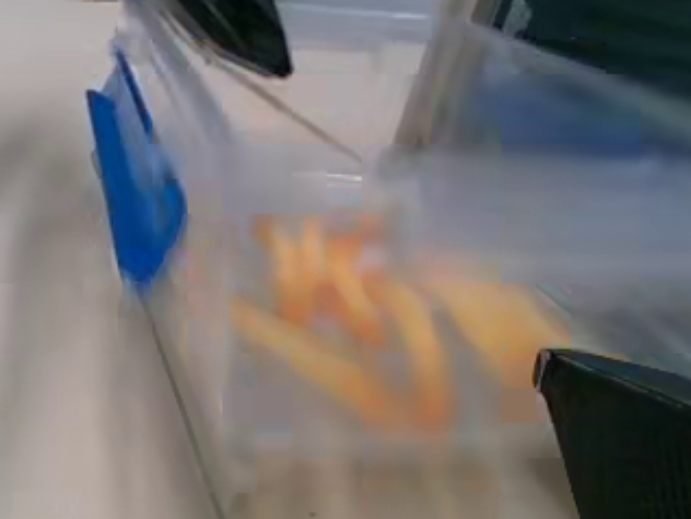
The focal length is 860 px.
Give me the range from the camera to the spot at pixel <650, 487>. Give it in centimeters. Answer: Close to 8.2 centimeters.
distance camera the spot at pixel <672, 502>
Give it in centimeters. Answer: About 7.9 centimeters from the camera.
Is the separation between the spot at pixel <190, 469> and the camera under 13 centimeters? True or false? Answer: False
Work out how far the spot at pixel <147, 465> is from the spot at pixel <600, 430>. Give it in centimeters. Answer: Roughly 16.9 centimeters.
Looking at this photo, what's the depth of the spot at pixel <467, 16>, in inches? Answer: It's about 15.3 inches away.
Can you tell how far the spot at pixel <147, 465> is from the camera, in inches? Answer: It's 9.2 inches away.
